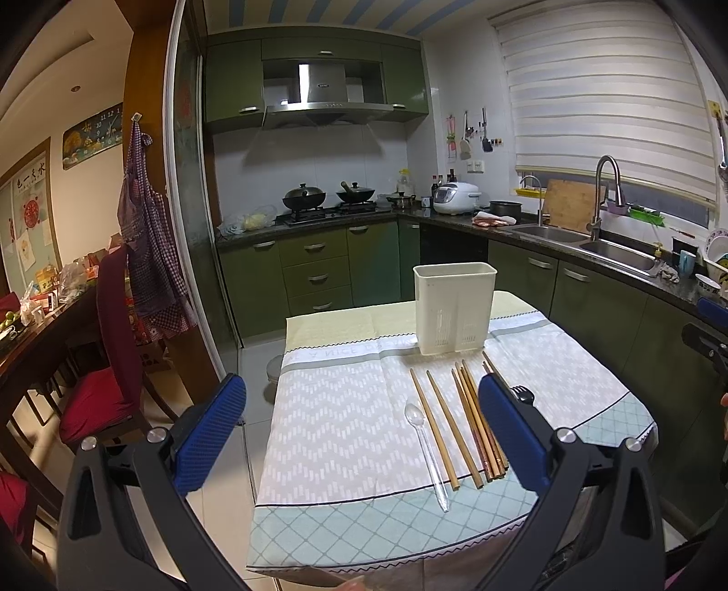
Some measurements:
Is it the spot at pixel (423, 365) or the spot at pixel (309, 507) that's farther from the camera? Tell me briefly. The spot at pixel (423, 365), by depth.
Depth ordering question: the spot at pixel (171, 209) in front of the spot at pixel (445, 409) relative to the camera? Nope
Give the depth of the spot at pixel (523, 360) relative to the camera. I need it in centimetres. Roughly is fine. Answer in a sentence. It's 46 centimetres away.
